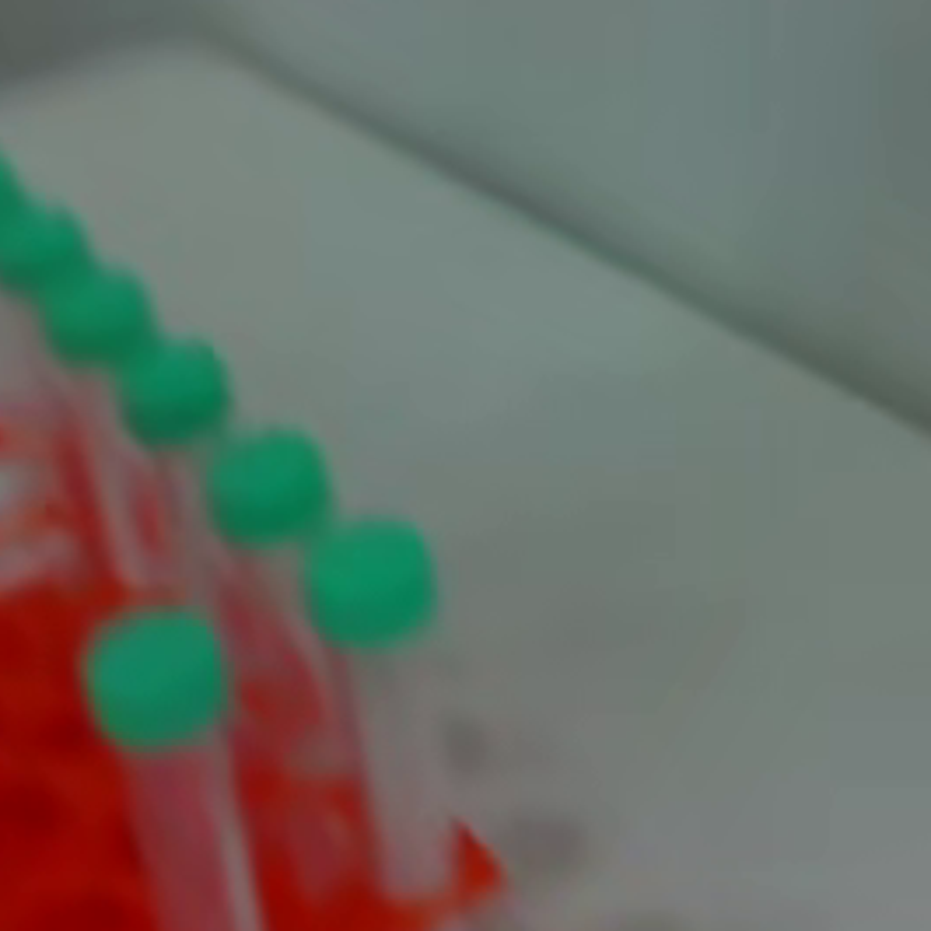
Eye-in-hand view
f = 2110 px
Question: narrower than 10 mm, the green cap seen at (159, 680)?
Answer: no

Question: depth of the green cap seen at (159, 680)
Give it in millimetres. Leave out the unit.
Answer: 312

